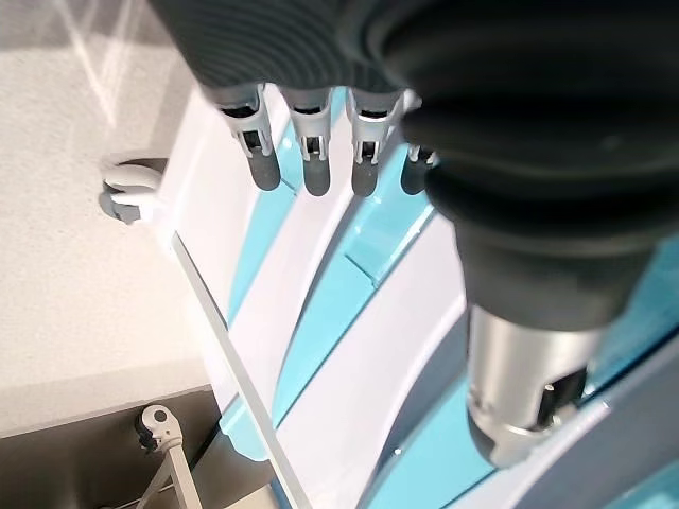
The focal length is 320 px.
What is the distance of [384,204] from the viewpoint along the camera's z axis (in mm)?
193

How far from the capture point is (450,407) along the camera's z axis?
0.548 ft

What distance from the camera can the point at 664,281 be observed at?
0.117m

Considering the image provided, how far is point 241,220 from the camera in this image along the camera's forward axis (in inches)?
12.65

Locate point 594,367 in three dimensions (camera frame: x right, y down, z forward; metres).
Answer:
(0.104, 0.035, 0.131)

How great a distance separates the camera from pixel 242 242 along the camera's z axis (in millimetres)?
320

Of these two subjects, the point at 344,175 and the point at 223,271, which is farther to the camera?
the point at 223,271

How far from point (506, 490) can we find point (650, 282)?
0.354ft

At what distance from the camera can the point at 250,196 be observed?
31.0cm

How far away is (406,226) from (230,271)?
21.4cm

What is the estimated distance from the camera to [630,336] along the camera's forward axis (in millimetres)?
123

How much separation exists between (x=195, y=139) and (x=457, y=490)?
0.445m

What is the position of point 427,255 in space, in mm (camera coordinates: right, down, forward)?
(50, -13, 174)

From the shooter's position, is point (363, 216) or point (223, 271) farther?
point (223, 271)

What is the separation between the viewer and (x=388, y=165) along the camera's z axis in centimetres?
19.0

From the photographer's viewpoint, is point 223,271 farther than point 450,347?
Yes

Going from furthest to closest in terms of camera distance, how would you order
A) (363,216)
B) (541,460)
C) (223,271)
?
(223,271) > (363,216) > (541,460)

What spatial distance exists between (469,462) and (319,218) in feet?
0.562

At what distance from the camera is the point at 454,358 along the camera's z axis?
6.53 inches

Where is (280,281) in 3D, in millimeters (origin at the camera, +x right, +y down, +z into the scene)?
(-45, 2, 270)

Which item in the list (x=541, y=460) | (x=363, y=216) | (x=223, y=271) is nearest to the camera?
(x=541, y=460)

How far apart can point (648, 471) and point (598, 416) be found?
0.022 m

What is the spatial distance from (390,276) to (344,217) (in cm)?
5.5
